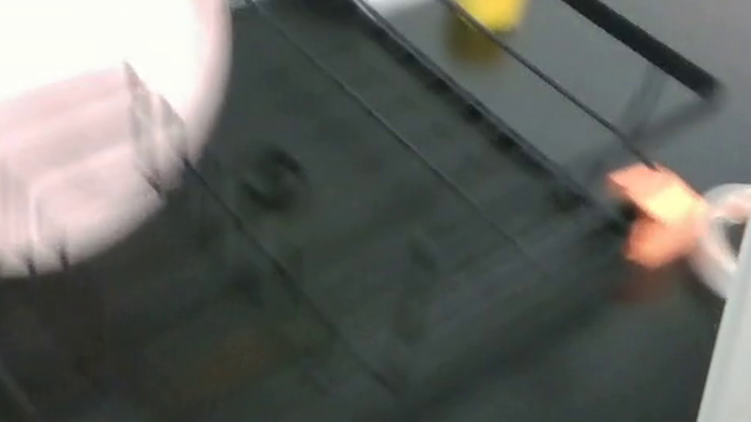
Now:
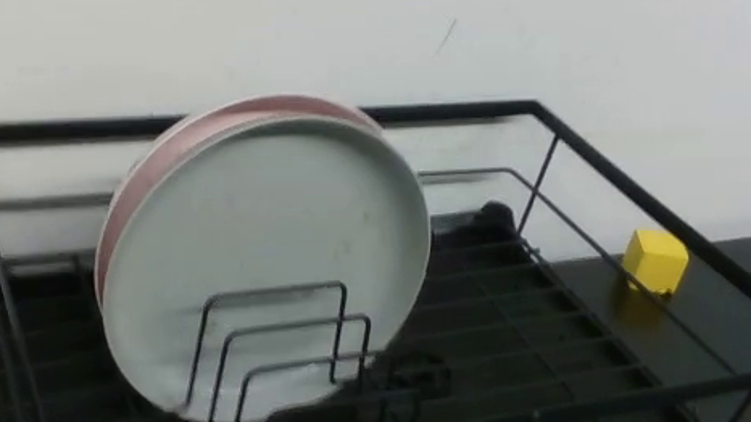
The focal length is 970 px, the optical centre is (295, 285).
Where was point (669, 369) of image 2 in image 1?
[525, 117]
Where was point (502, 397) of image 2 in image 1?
[364, 191]
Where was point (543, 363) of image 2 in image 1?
[399, 142]
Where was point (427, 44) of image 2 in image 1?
out of view
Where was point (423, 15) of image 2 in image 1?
out of view
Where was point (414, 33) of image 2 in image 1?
out of view
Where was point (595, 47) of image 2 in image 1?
out of view
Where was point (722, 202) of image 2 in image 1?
out of view
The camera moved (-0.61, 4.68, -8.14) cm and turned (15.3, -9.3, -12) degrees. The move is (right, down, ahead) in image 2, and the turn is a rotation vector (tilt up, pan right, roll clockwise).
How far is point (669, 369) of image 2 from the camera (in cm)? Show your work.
In image 1: (525, 117)
Lens distortion: small
With the camera's turn undone = (525, 117) rotated by (-15.3, 9.3, 12) degrees = (702, 446)
Shift in y = 446 - 369 = 77 px
Pixels from centre = 446 - 285 = 161 px
Depth = (focal length * move down - pixels from centre * move ahead) / shift = (970 * 4.68 - 161 * (-8.14)) / 77 = (4539.6 - (-1310.54)) / 77 = 5850.14 / 77 = 76.0 cm
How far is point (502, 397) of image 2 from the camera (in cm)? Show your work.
In image 1: (364, 191)
Lens distortion: small
With the camera's turn undone = (364, 191) rotated by (-15.3, 9.3, 12) degrees = (518, 486)
Shift in y = 486 - 397 = 89 px
Pixels from centre = 486 - 285 = 201 px
Depth = (focal length * move down - pixels from centre * move ahead) / shift = (970 * 4.68 - 201 * (-8.14)) / 89 = (4539.6 - (-1636.14)) / 89 = 6175.74 / 89 = 69.4 cm
